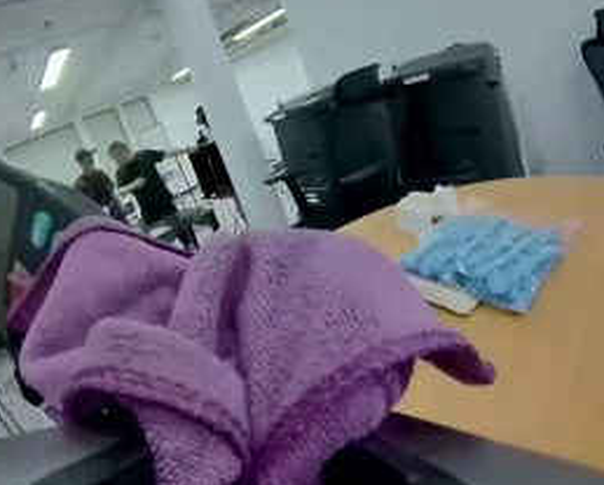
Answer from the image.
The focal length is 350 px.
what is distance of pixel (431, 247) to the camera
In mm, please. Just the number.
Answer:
639
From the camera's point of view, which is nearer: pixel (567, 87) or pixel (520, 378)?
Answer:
pixel (520, 378)
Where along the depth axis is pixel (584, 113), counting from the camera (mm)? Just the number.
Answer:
1695
